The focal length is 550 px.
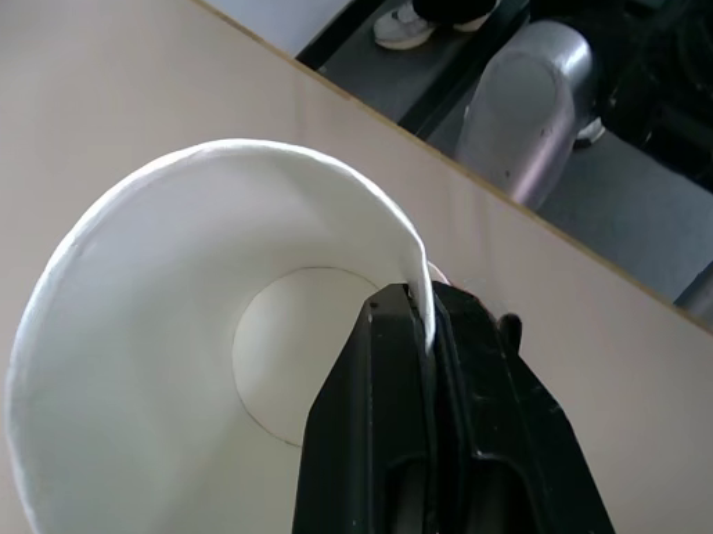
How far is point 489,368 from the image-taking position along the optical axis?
0.222ft

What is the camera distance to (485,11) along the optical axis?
1070 millimetres

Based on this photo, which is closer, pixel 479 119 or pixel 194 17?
pixel 194 17

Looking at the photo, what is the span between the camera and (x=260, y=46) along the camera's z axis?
1.103ft

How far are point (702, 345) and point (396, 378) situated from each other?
244mm

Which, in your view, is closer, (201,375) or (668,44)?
(201,375)

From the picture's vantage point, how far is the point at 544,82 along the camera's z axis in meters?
0.408

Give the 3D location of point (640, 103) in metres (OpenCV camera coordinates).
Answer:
(0.197, -0.114, 0.375)

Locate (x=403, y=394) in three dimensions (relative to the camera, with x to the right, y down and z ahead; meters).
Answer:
(0.006, 0.015, 0.065)

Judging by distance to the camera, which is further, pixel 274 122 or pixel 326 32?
pixel 326 32

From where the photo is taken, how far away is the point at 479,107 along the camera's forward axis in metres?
0.460

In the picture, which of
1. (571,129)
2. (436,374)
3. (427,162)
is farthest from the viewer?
(571,129)

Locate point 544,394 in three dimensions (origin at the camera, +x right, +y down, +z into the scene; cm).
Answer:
(2.3, 1.5, 6.6)

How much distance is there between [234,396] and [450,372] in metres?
0.090

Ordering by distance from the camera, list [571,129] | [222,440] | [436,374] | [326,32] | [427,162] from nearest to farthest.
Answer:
[436,374] < [222,440] < [427,162] < [571,129] < [326,32]

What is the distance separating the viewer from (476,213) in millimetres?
286

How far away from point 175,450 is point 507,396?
0.246 feet

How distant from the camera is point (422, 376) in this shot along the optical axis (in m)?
0.068

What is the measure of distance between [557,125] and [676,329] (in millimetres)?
208

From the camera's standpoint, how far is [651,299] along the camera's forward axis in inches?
10.31

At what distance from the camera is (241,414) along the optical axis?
0.461ft

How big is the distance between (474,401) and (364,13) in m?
1.187

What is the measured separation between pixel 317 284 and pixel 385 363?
75 millimetres
